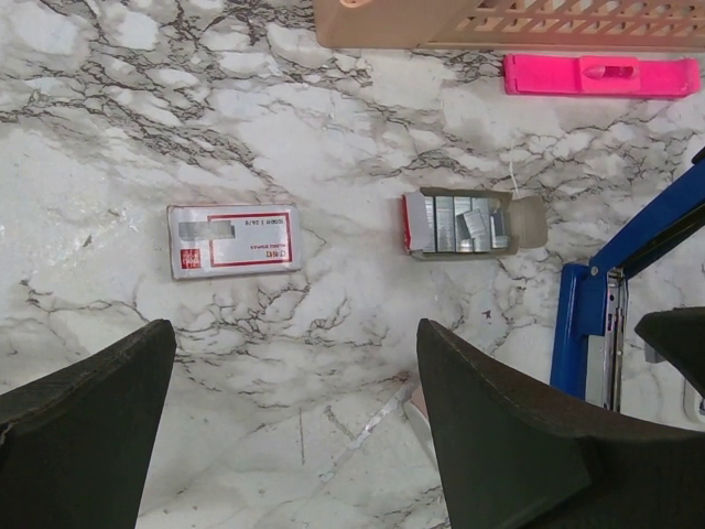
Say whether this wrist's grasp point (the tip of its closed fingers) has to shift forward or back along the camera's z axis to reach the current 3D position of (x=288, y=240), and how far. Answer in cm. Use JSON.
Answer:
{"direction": "forward", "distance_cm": 10.7}

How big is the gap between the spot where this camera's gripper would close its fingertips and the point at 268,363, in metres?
0.125

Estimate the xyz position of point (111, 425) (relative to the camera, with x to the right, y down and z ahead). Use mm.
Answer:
(-52, 35, 98)

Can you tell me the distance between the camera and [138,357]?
113mm

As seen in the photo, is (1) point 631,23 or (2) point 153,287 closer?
(2) point 153,287

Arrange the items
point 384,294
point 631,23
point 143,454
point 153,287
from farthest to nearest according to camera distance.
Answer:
1. point 631,23
2. point 384,294
3. point 153,287
4. point 143,454

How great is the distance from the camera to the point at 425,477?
11.54 inches

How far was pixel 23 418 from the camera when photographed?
70 millimetres

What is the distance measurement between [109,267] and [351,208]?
0.455 ft

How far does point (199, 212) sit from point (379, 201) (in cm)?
10.8

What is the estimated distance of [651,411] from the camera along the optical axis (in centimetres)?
35.6

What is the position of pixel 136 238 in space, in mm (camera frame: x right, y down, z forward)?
(-115, -14, 244)

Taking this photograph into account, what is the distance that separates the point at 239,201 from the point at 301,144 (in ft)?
0.163

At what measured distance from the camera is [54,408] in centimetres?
7.7

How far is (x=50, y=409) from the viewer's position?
76 mm

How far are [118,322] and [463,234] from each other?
20.6cm

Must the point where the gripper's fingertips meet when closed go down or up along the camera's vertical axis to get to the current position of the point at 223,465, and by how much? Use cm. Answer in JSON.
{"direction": "down", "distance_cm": 8.9}

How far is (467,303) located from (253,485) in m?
0.168

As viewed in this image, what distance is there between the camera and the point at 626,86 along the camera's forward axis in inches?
13.74

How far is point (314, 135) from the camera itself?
28.1 cm

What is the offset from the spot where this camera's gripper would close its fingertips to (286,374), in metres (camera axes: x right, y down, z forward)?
(-0.019, 0.041, 0.120)

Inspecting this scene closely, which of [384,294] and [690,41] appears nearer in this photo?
[384,294]

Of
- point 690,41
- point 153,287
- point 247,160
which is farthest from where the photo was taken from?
point 690,41

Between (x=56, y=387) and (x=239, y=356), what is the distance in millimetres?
175

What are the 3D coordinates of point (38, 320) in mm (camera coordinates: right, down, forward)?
(-158, 28, 226)

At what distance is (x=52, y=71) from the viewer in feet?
0.769

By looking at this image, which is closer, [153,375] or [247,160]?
[153,375]
